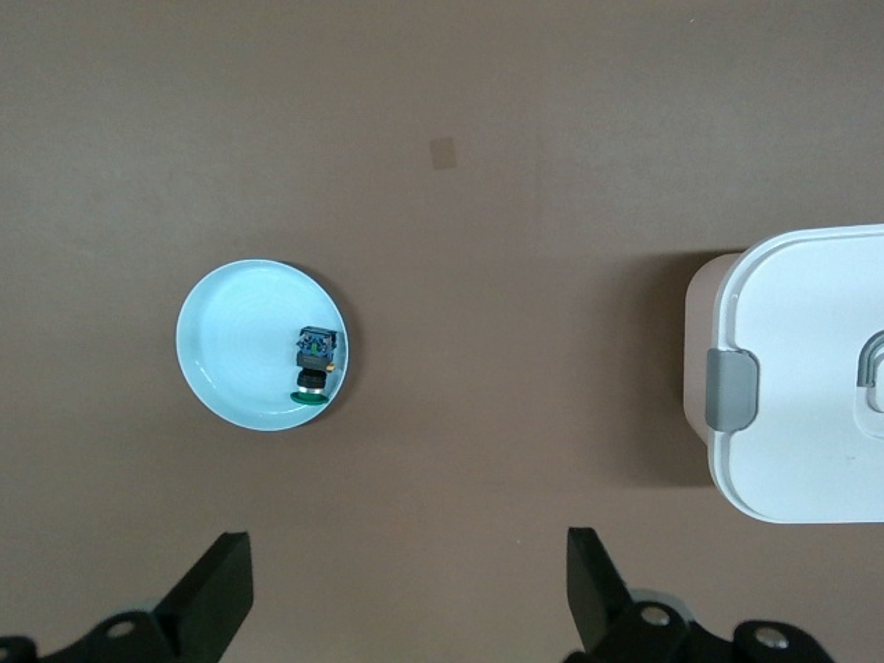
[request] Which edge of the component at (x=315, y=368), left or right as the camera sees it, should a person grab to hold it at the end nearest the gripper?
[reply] right
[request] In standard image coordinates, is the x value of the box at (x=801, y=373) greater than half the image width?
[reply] yes
